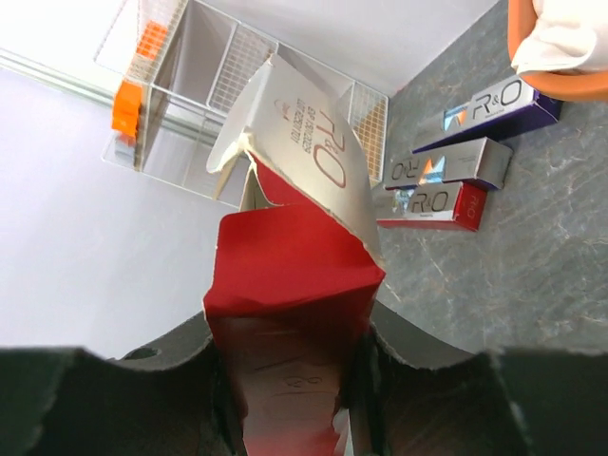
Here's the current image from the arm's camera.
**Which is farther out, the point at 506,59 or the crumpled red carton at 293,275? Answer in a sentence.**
Comparing how far the point at 506,59 and the crumpled red carton at 293,275 are from the camera, the farther is the point at 506,59.

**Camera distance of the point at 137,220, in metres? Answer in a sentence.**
The point at 137,220 lies at roughly 0.848 m from the camera.

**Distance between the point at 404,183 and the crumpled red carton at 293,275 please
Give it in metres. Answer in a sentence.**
The straight-line distance between the point at 404,183 and the crumpled red carton at 293,275 is 0.474 m.

